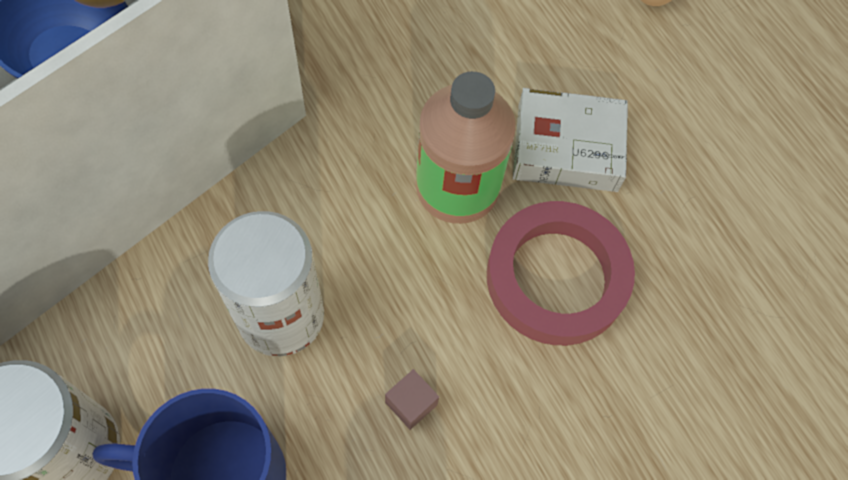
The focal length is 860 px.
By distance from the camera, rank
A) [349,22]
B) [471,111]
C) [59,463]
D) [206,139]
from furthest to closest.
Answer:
[349,22]
[206,139]
[471,111]
[59,463]

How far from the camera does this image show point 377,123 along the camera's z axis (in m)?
0.73

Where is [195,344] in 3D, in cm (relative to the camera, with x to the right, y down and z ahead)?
(-17.2, 7.9, 65.0)

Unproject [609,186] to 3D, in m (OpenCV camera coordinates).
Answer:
(0.152, -0.044, 0.708)

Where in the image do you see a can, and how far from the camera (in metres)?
[268, 282], 0.542 metres

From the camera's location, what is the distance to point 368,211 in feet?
2.30

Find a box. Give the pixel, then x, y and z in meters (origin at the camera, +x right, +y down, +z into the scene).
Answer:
[571,140], at (0.120, -0.081, 0.701)

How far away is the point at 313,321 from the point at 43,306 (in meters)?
0.21

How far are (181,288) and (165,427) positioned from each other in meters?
0.14

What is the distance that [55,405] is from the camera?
0.52 m

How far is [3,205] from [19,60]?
5.57 inches

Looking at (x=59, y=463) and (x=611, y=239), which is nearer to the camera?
(x=59, y=463)

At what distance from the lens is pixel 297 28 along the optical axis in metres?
0.77

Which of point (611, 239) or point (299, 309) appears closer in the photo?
point (299, 309)

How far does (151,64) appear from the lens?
1.774 ft

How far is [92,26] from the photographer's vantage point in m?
0.65

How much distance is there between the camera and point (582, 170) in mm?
691

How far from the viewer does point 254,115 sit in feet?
2.21

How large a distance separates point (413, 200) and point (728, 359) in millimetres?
276
